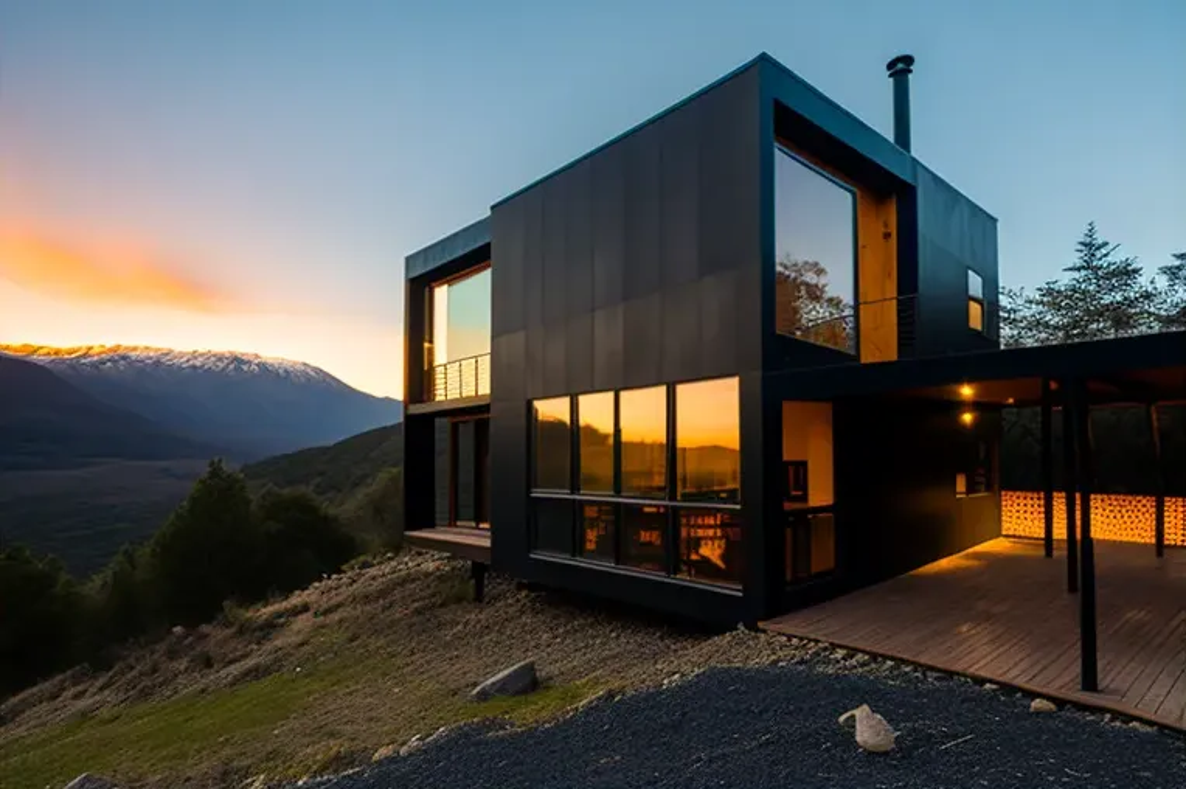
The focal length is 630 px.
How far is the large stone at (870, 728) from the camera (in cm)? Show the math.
Edges: (852, 709), (888, 752)
Real size ≈ 29.6 cm
Apparent size = √((888 - 852)² + (752 - 709)²) = 56 px
Depth = focal length · real size / apparent size = 630 · 29.6 / 56 = 333.0 cm
